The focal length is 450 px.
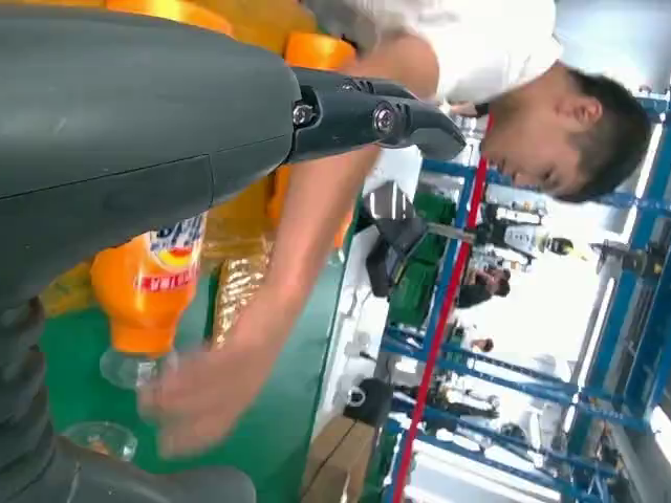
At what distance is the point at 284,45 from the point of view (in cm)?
49.8

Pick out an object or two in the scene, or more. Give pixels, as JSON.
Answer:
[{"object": "bottle", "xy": [150, 284]}]

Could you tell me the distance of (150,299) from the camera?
32.5cm

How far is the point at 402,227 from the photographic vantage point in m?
1.001

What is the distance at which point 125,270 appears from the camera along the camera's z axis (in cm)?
31.5

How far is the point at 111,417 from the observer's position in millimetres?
414

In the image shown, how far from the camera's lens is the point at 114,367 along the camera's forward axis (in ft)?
1.155
